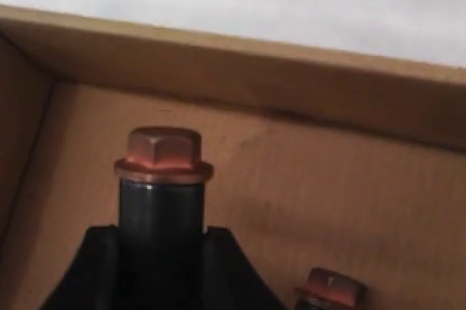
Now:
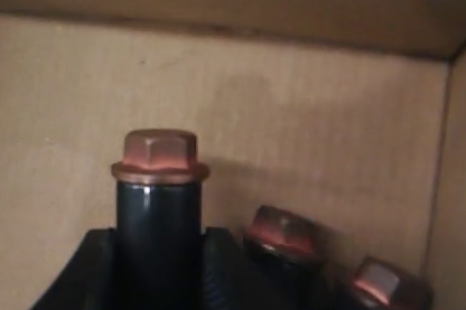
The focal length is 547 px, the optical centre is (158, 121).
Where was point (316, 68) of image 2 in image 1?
[374, 154]
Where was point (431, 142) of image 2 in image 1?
out of view
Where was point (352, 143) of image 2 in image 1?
[404, 222]
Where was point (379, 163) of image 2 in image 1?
[427, 241]
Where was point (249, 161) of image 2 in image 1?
[313, 230]
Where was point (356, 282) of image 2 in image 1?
out of view
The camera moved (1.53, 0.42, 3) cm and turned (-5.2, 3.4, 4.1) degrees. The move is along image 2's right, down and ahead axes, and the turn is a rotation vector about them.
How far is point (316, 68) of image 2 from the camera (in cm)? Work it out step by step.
In image 1: (374, 154)
Lens distortion: small
With the camera's turn undone = (374, 154) rotated by (5.2, -3.4, -4.1) degrees = (337, 90)
Shift in y = 90 - 68 = 22 px
Pixels from centre = 90 - 121 = -31 px
Depth = (focal length * move down - pixels from centre * move ahead) / shift = (547 * 0.42 - (-31) * 3) / 22 = (229.74 - (-93)) / 22 = 322.74 / 22 = 14.7 cm
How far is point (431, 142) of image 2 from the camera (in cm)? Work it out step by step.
In image 1: out of view, so can't triangulate
Depth by eye ≈ 13.6 cm
